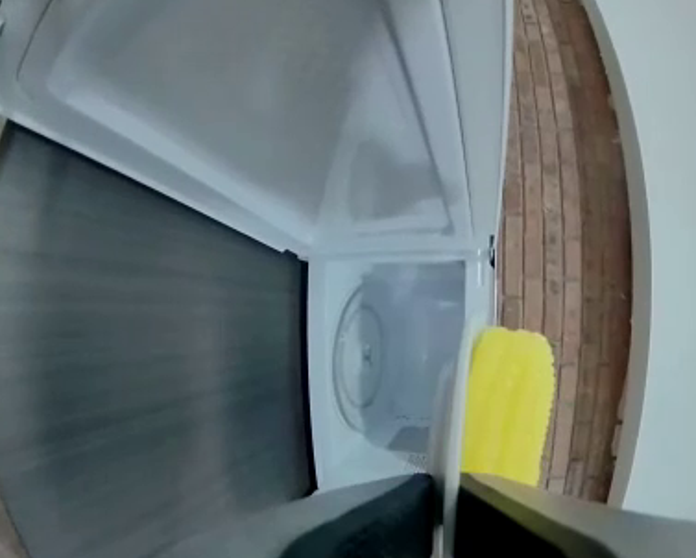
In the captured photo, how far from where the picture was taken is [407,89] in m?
0.11

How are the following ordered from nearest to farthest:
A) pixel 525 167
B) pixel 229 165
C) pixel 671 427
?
pixel 229 165, pixel 671 427, pixel 525 167

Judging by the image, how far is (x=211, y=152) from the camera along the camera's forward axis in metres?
0.18

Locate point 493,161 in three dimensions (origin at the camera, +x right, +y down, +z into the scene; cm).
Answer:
(7.7, -7.1, 14.3)

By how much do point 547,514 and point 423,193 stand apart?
201 mm

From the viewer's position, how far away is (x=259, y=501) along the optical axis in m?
0.27

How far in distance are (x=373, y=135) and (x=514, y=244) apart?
69.1 cm

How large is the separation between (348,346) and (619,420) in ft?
2.56

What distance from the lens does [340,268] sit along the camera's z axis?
1.277ft

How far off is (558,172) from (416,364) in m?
0.69

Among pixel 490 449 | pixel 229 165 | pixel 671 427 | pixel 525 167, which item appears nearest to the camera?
pixel 490 449

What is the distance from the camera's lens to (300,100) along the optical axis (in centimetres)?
13.2

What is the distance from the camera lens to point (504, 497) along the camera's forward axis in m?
0.06

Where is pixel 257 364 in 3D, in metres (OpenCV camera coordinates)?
(-0.105, 0.092, 0.315)

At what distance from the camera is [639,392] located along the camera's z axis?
385 millimetres

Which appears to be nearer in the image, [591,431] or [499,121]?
[499,121]

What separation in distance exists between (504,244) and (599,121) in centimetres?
54.0

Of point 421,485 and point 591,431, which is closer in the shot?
point 421,485

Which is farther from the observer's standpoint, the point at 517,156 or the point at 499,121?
the point at 517,156

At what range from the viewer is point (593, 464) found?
18.18 inches

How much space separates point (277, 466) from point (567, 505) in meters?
0.35

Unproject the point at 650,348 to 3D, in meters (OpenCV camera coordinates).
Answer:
(0.684, 0.125, 0.381)

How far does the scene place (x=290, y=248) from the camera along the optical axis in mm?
341
